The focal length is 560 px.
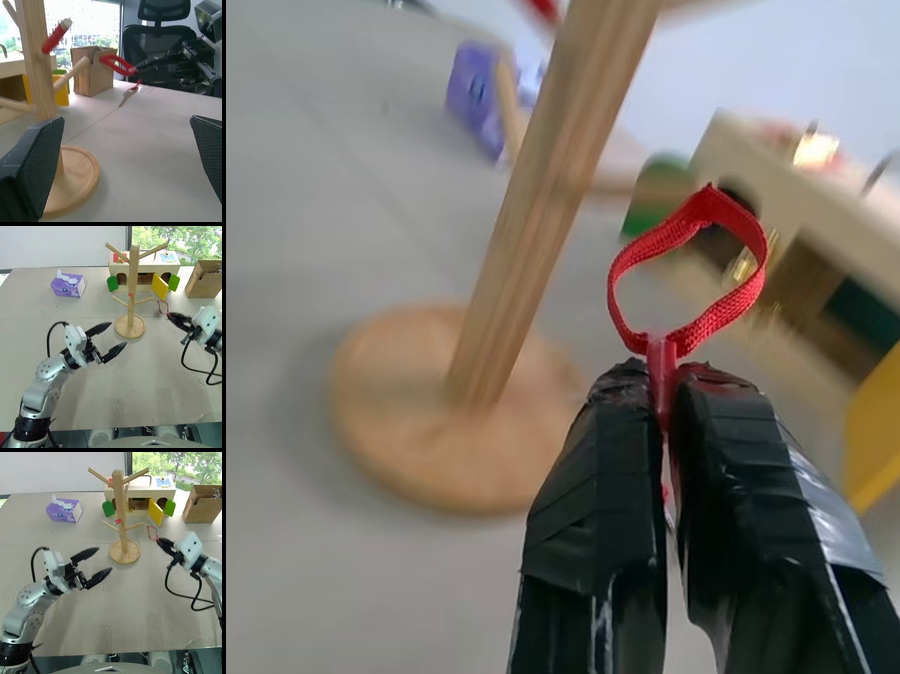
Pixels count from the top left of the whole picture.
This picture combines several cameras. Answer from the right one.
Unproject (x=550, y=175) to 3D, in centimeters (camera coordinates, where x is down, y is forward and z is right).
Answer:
(-5.5, 19.2, -0.4)

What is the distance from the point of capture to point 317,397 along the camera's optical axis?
0.25m

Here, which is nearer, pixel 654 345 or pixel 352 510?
pixel 654 345

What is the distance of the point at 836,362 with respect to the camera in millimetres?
365

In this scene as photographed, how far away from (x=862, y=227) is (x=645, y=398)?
31.3cm

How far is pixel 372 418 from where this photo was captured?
0.795 ft

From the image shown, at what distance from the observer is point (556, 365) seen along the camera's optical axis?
0.30 m

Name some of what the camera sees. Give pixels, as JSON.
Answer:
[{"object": "red keychain", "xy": [688, 271]}]

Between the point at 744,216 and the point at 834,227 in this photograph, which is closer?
the point at 744,216

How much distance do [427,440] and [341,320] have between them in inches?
3.44

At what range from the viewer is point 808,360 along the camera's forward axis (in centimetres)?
37.3

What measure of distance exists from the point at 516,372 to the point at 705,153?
0.22 m

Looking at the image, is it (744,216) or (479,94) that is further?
(479,94)

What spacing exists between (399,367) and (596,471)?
0.22 metres

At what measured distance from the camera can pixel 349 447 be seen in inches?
9.35

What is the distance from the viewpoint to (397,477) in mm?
226

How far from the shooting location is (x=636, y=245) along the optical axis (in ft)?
0.38

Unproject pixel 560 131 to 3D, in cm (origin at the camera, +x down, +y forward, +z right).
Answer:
(-6.7, 18.3, -0.1)
